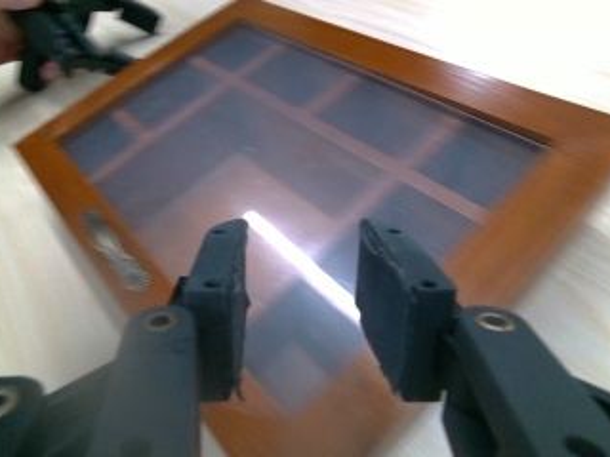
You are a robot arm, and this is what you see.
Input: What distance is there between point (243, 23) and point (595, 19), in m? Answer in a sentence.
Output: The distance of point (243, 23) from point (595, 19) is about 0.253 metres.
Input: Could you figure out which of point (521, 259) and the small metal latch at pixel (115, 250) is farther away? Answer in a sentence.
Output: From the camera's viewpoint, the farther of point (521, 259) and the small metal latch at pixel (115, 250) is the small metal latch at pixel (115, 250).
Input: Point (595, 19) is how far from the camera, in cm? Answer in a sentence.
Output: The z-distance from the camera to point (595, 19) is 31.3 centimetres.
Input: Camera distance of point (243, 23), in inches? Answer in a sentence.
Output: The distance from the camera to point (243, 23) is 12.2 inches.
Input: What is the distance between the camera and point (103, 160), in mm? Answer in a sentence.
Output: Along the camera's viewing axis, point (103, 160) is 244 millimetres out.
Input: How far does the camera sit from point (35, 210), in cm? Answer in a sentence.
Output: Relative to the camera, point (35, 210) sits at a depth of 29.5 centimetres.
